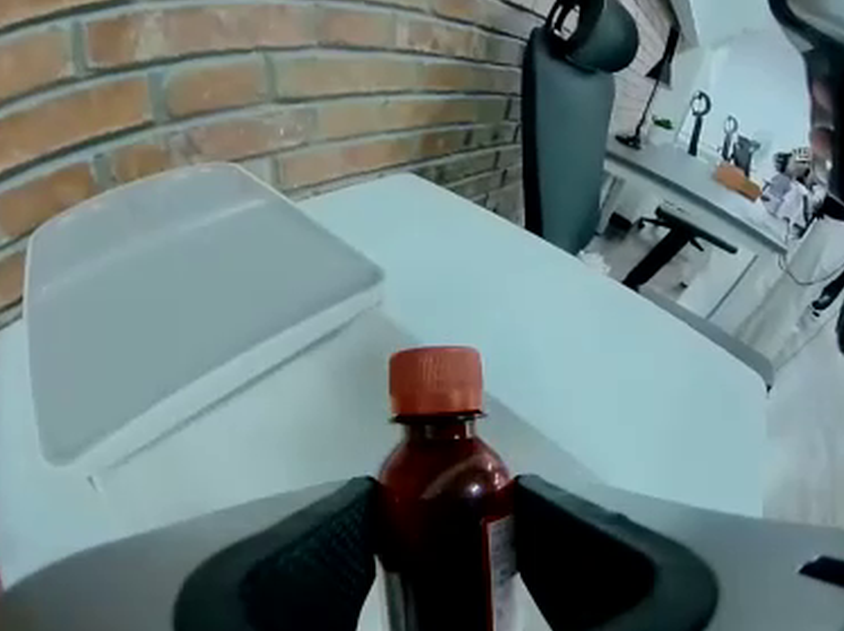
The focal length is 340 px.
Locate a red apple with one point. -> no red apple visible
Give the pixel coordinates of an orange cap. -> (437,383)
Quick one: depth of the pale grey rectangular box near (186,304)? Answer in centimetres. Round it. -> 16
